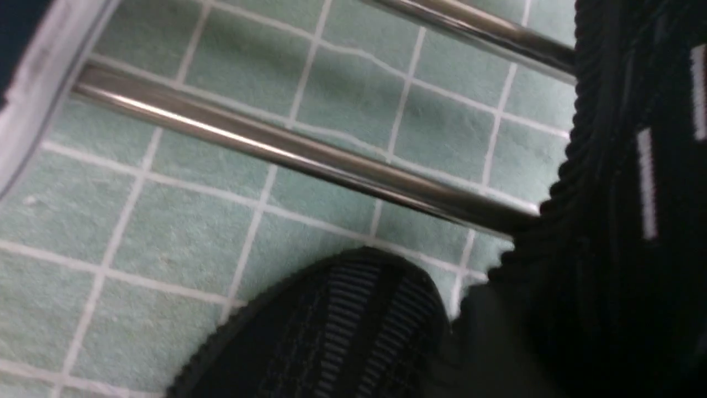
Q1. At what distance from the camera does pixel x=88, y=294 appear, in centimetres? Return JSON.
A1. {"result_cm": 90.9}

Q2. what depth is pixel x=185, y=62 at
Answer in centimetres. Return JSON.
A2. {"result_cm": 93.8}

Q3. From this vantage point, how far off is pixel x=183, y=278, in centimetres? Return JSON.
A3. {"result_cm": 94.4}

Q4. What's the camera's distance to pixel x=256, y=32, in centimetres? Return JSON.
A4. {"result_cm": 97.5}

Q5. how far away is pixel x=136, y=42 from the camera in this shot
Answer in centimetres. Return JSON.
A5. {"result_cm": 92.4}

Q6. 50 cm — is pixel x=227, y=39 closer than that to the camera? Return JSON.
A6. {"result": false}

